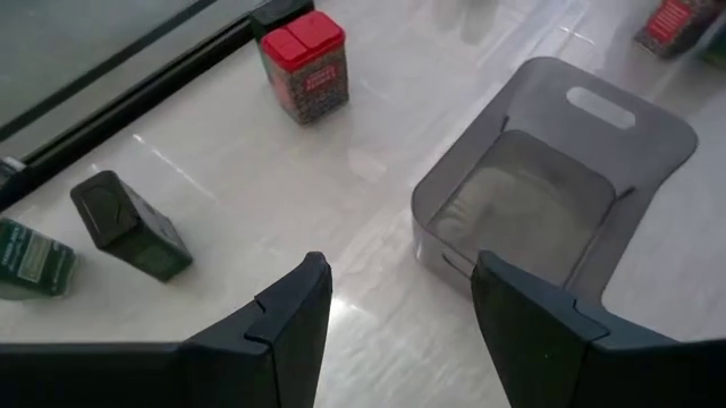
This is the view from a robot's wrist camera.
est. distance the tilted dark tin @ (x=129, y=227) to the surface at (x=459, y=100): 322 millimetres
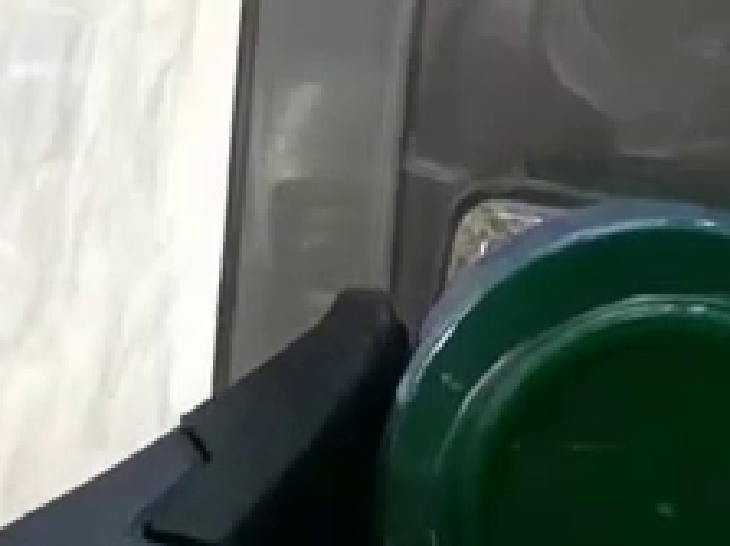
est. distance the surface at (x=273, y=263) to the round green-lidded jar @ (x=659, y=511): 121 millimetres
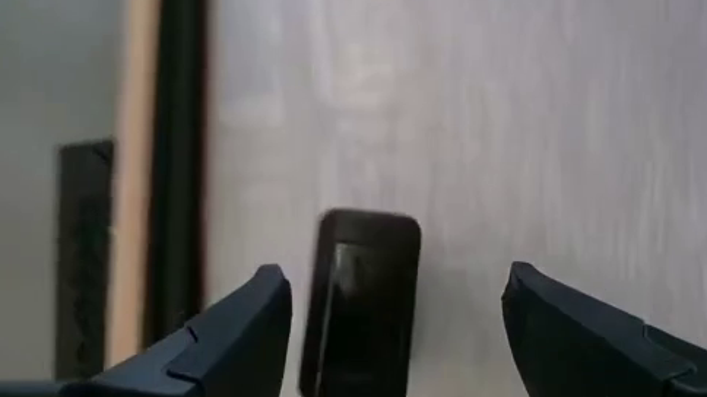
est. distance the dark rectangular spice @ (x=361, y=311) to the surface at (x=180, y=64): 174 millimetres
